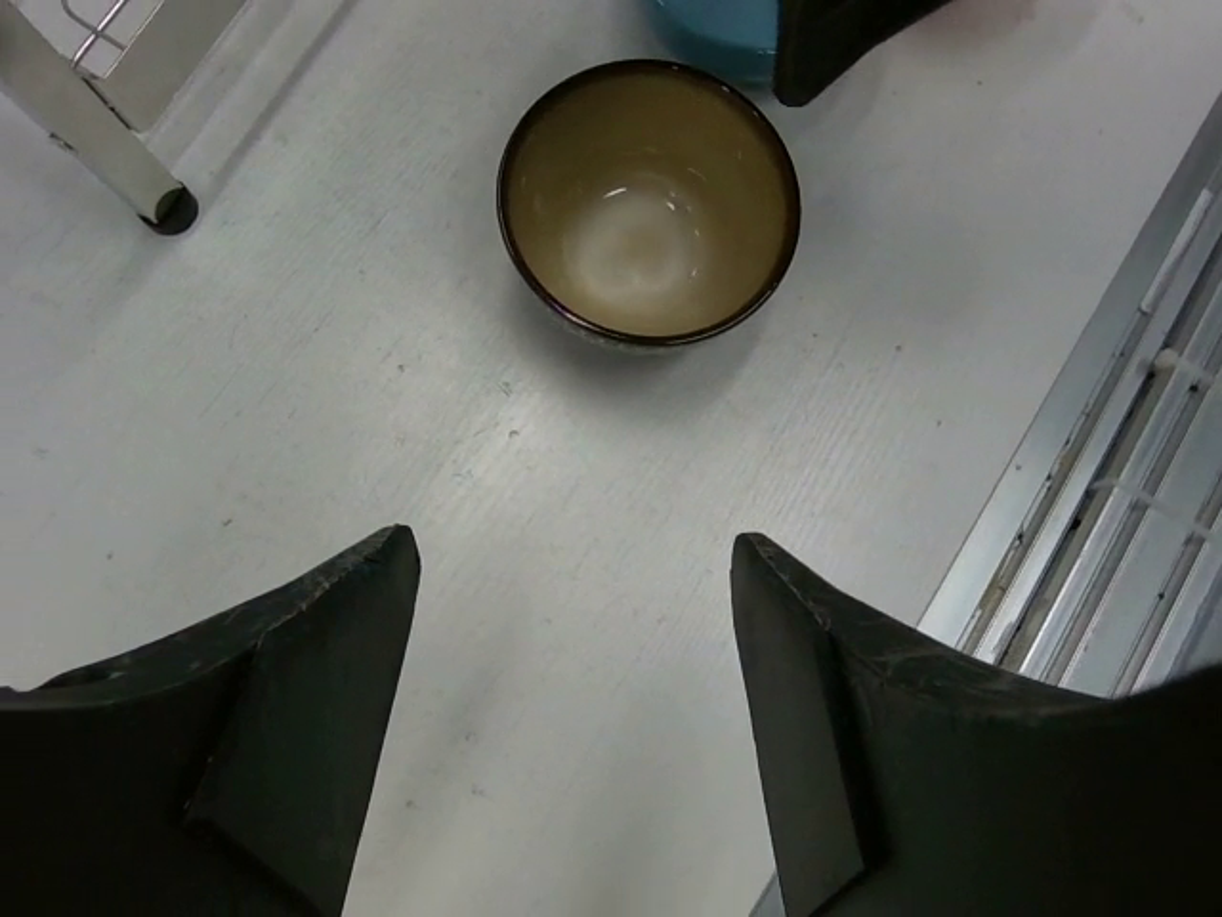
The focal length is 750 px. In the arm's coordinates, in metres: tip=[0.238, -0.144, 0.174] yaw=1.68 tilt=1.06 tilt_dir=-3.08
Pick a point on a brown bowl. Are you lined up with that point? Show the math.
Brown bowl: pixel (652, 201)
Spot straight below the gripper: (555, 573)
Error right in the image ~ 0.039 m
Error up in the image ~ 0.159 m
Image right, in the arm's axes = (cos(yaw), sin(yaw)) = (cos(1.68), sin(1.68)) = (-0.109, 0.994)
Image up, in the arm's axes = (-sin(yaw), cos(yaw)) = (-0.994, -0.109)
Move = error right * image right + error up * image up = 0.039 * (-0.109, 0.994) + 0.159 * (-0.994, -0.109) = (-0.162, 0.021) m
Target = tip + move = (0.238, -0.144) + (-0.162, 0.021) = (0.076, -0.123) m
Distance to move = sqrt((-0.162)**2 + 0.021**2) = 0.163 m
Lined up (within 0.02 m)? 0.163 >= 0.02, so no
